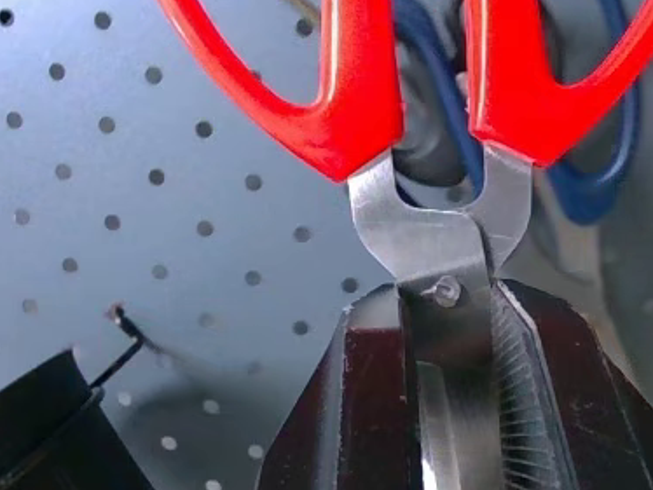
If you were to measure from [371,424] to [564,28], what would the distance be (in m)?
0.18

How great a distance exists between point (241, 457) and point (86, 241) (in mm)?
104

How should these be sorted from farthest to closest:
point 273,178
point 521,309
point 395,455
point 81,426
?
1. point 273,178
2. point 81,426
3. point 521,309
4. point 395,455

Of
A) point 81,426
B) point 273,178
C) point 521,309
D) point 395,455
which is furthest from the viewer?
point 273,178

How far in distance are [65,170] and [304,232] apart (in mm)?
93

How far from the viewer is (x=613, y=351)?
23.4 centimetres

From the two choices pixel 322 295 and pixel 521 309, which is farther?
pixel 322 295

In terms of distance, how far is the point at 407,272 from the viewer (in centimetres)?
10.1

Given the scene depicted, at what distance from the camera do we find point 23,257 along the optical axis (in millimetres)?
276

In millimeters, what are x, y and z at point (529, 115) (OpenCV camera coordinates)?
(29, -19, 96)

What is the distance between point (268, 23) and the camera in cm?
23.5

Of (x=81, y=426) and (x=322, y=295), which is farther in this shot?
(x=322, y=295)

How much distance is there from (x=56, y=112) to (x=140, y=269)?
2.55 inches

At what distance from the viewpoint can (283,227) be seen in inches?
9.86

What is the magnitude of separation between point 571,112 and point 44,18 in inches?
8.42

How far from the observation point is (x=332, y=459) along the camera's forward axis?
65 mm

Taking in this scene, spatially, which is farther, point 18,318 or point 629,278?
point 18,318

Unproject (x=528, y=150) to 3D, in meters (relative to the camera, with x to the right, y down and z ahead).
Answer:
(0.029, -0.014, 0.098)

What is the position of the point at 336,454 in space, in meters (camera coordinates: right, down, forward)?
(0.001, 0.020, 0.066)

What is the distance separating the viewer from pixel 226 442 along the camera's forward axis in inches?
10.87

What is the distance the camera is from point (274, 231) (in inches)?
9.90

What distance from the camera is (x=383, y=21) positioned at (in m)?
0.10
